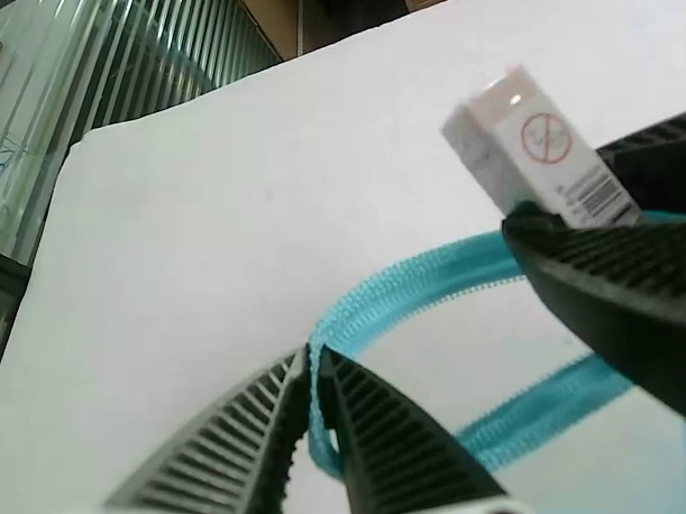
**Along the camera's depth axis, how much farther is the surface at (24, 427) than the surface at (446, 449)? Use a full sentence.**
Along the depth axis, the surface at (24, 427) lies beyond the surface at (446, 449) by 0.311 metres.

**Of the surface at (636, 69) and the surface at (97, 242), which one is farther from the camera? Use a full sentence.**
Comparing the surface at (636, 69) and the surface at (97, 242), the more distant object is the surface at (97, 242).

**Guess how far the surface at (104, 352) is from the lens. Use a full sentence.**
The distance between the lens and the surface at (104, 352) is 0.389 metres.

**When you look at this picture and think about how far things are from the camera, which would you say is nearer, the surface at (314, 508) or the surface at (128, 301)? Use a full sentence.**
Between the surface at (314, 508) and the surface at (128, 301), the one closer to the camera is the surface at (314, 508).

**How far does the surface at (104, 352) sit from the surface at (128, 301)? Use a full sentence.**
The vector from the surface at (128, 301) to the surface at (104, 352) has a length of 0.042 metres.

